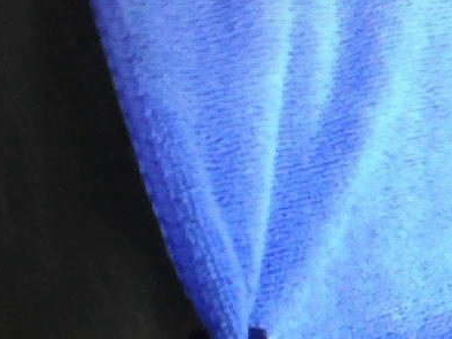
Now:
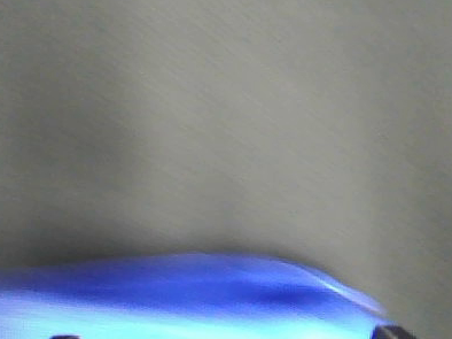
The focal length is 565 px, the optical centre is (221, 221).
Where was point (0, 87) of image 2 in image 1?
out of view
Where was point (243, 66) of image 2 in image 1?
out of view
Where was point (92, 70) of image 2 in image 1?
out of view
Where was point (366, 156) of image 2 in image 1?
out of view
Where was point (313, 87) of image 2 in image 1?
out of view
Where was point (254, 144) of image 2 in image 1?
out of view
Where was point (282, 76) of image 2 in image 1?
out of view
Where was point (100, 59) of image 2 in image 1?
out of view
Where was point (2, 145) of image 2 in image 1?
out of view
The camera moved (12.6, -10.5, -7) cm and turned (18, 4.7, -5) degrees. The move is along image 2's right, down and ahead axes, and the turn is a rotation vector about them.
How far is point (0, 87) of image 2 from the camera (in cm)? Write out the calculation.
Match in image 1: out of view, so can't triangulate
Depth ≈ 23.5 cm
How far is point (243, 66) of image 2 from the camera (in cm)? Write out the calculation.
Match in image 1: out of view, so can't triangulate
Depth ≈ 27.7 cm
